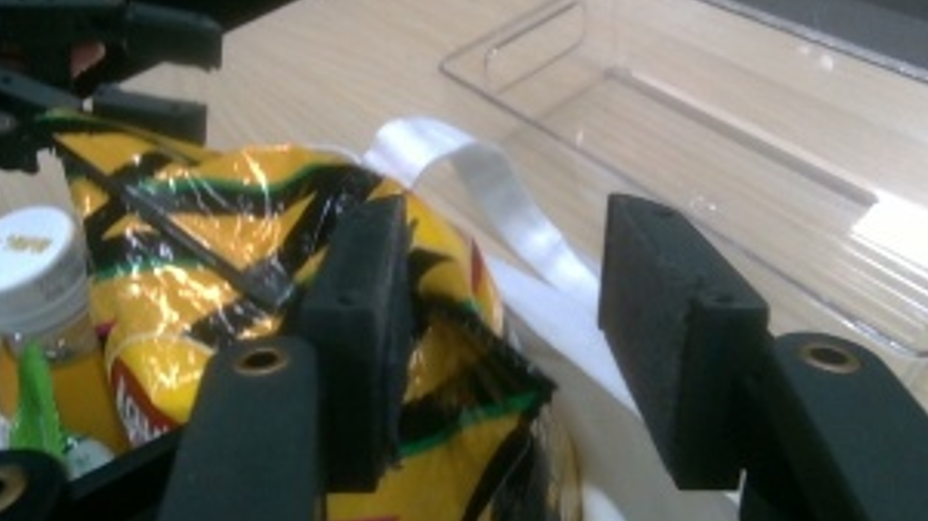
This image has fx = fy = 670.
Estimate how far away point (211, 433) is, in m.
0.06
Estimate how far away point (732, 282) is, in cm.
7.5
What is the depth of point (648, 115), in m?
0.43
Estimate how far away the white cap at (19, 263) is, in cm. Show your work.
Real span ≈ 3.1 cm
Endpoints: (4, 218), (43, 332)
Span in pixels = √((43 - 4)² + (332 - 218)²) = 120 px
Depth = focal length × real span / span in pixels = 670 × 3.1 / 120 = 17.3 cm
